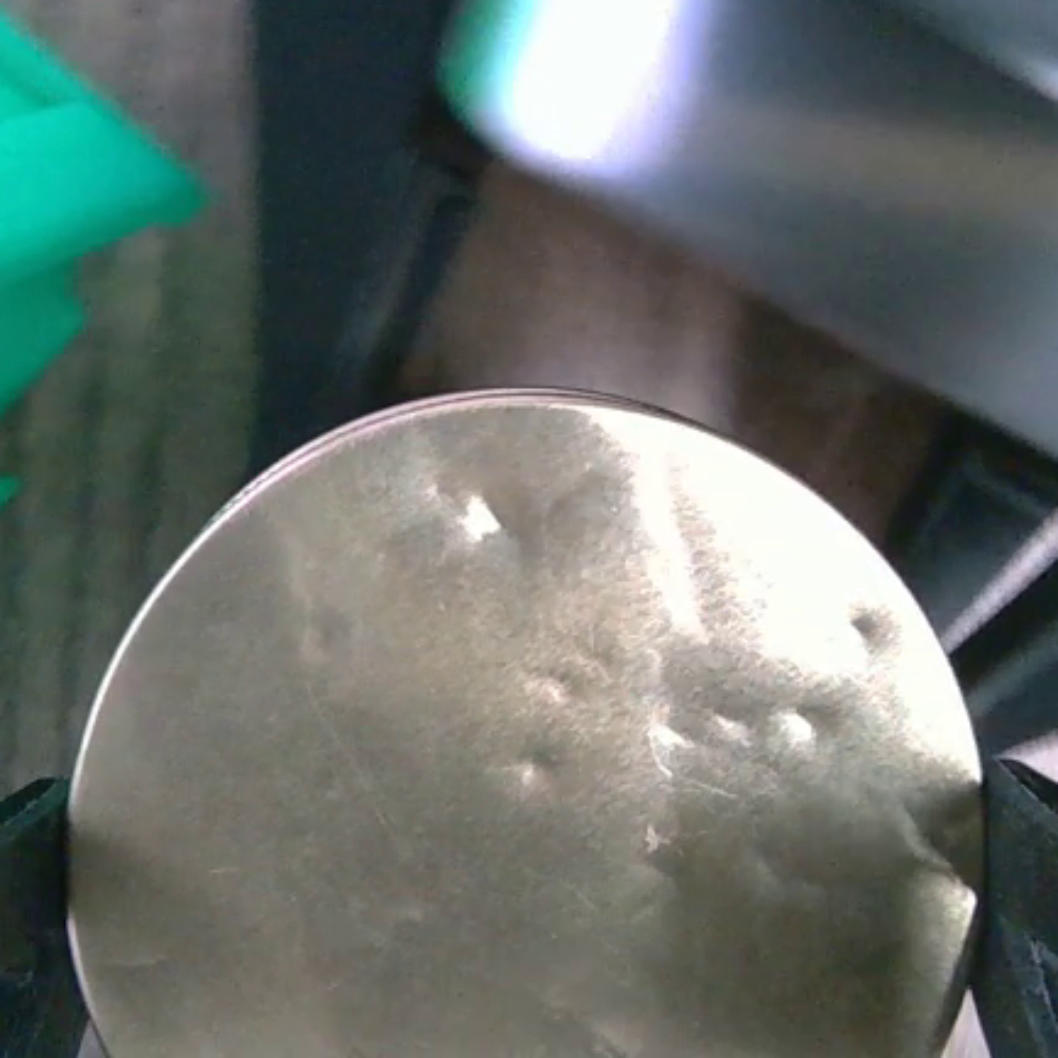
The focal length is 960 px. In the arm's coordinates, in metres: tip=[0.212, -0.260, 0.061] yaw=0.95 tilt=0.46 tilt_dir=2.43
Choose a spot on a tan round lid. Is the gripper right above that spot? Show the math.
Tan round lid: pixel (526, 734)
Going straight down, the gripper lands at: (529, 828)
Gap right in the picture: about 0.000 m
Gap up in the picture: about 0.012 m
Picture right, in the arm's axes = (cos(yaw), sin(yaw)) = (cos(0.95), sin(0.95)) = (0.582, 0.813)
Picture up, in the arm's axes = (-sin(yaw), cos(yaw)) = (-0.813, 0.582)
Move = gap right * picture right + gap up * picture up = 0.000 * (0.582, 0.813) + 0.012 * (-0.813, 0.582) = (-0.010, 0.007) m
Target = tip + move = (0.212, -0.260) + (-0.010, 0.007) = (0.202, -0.253) m
Distance to move = sqrt((-0.010)^2 + 0.007^2) = 0.012 m
Lined up (within 0.02 m)? 0.012 < 0.02, so yes
